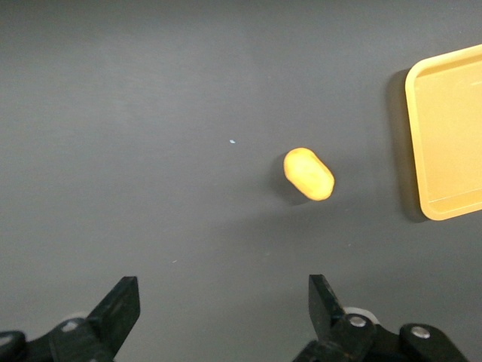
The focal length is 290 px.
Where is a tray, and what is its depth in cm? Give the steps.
Location: (444, 83)
Opposite edges: (443, 54), (443, 219)
Span in the image = 219 − 54 = 165 px
Actual span ≈ 26.3 cm
Depth = focal length × actual span ÷ span in the image = 290 × 26.3 ÷ 165 = 46.2 cm
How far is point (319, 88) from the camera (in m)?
0.46
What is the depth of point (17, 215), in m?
0.46
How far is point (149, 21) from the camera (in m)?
0.42
